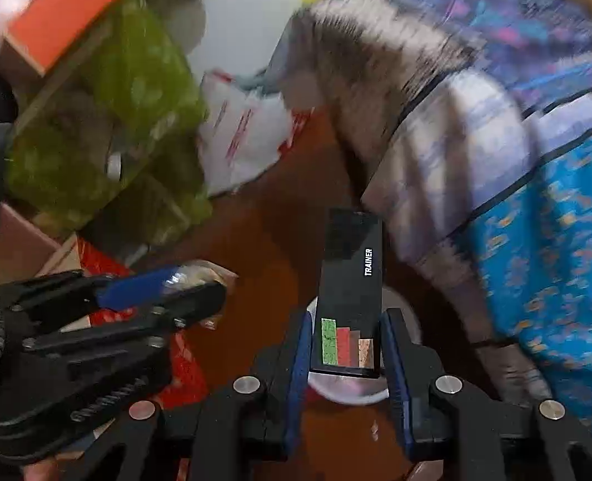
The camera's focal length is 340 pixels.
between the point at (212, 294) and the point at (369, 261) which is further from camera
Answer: Comparing how far the point at (212, 294) and the point at (369, 261) are from the camera, the farther is the point at (212, 294).
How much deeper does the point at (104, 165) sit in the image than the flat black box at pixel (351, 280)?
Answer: The front-to-back separation from the flat black box at pixel (351, 280) back to the point at (104, 165) is 43.8 cm.
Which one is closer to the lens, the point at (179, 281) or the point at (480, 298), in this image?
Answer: Of the point at (179, 281) and the point at (480, 298), the shallower in depth is the point at (179, 281).
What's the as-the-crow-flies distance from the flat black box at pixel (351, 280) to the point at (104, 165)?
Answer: The distance of the flat black box at pixel (351, 280) from the point at (104, 165) is about 60.8 cm.
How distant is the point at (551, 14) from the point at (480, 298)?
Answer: Between the point at (480, 298) and the point at (551, 14), the distance is 40.1 cm.
